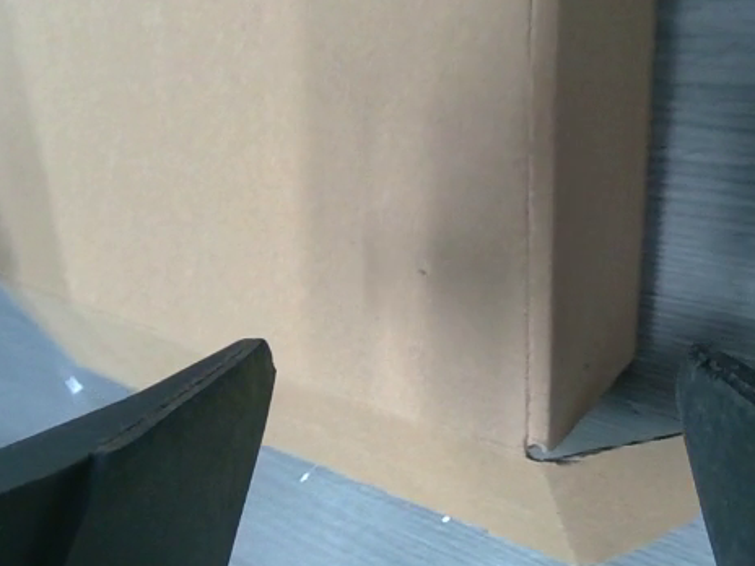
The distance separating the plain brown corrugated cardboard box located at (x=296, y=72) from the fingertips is 80 millimetres.
